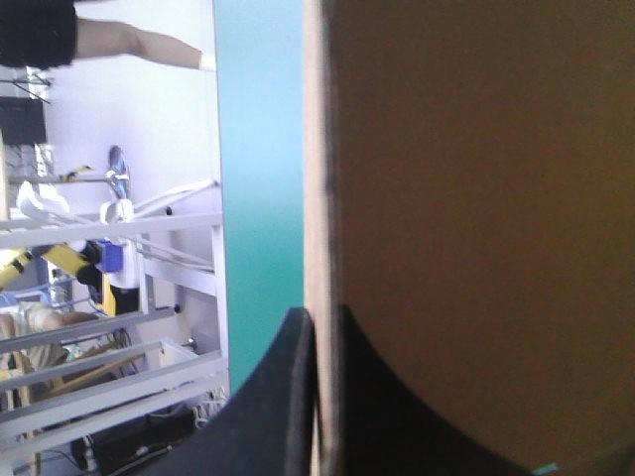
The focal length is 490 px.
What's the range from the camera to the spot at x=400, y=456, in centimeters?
6.1cm or so.
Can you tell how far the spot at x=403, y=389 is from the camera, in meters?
Looks like 0.080m.
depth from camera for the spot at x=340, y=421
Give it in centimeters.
It's roughly 7.2cm from the lens.
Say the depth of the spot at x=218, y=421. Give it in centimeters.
That's 7.2cm.
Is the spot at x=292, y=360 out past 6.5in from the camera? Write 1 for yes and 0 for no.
0
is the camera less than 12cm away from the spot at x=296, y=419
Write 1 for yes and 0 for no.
1
